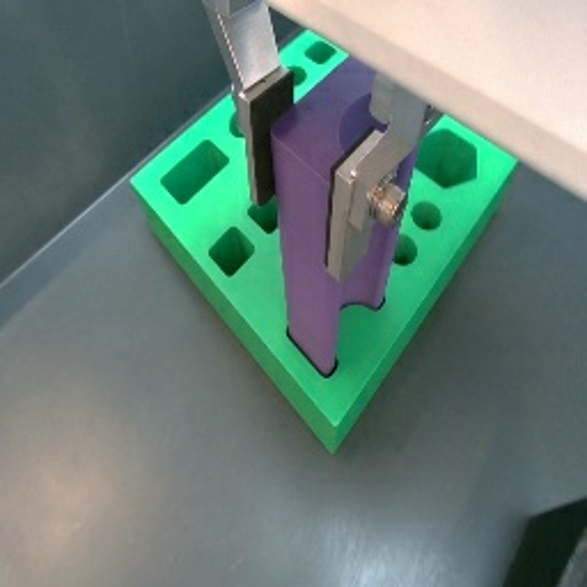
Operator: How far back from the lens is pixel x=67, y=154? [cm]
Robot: Its depth is about 33.3cm.
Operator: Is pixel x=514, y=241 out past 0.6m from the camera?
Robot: no
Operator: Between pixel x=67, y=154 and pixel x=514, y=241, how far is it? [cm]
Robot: Best guess: 40.8cm.
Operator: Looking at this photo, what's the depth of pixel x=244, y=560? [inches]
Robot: Close to 8.7in.
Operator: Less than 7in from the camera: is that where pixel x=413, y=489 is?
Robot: no
